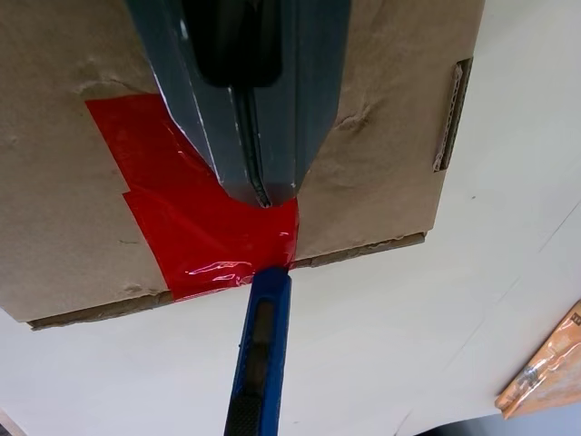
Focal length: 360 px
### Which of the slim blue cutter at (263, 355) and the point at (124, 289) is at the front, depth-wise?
The slim blue cutter at (263, 355).

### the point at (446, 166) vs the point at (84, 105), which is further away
The point at (446, 166).

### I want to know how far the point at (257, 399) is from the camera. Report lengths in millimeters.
89 mm.

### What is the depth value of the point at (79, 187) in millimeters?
98 mm.

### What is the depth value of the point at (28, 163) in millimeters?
92 mm.

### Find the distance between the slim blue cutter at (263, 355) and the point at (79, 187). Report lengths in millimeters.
69 mm.

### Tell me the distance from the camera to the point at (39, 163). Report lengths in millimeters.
92 mm.

